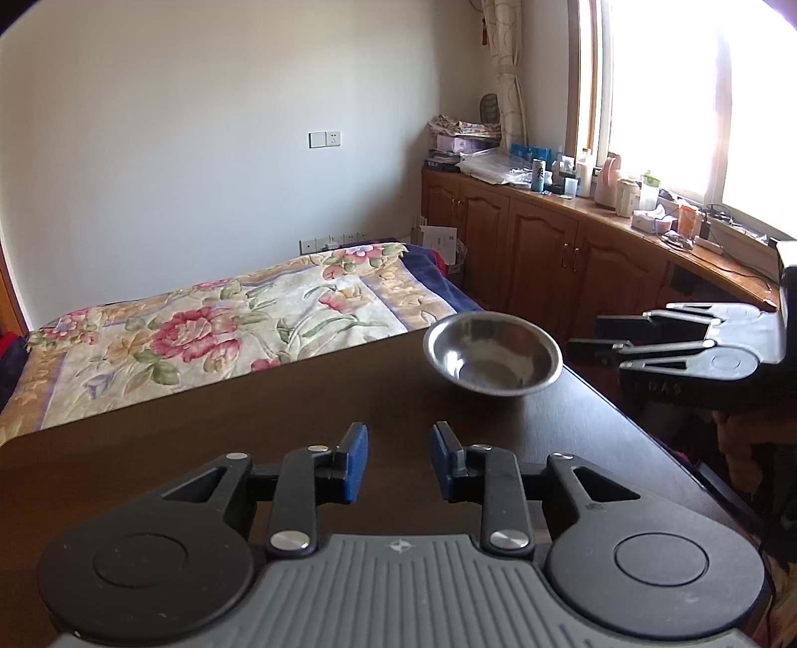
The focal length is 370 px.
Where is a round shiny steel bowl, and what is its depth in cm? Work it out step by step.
Location: (496, 354)
Opposite edges: (424, 341), (561, 366)
Apparent size = sqrt((561 - 424)^2 + (366 - 341)^2) = 139 px
Physical size ≈ 13.3 cm
Depth = focal length * physical size / apparent size = 370 * 13.3 / 139 = 35.4 cm
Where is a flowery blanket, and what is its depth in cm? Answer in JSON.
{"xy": [100, 358], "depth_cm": 78.6}
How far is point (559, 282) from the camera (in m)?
1.404
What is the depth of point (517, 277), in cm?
163.0
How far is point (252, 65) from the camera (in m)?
1.353
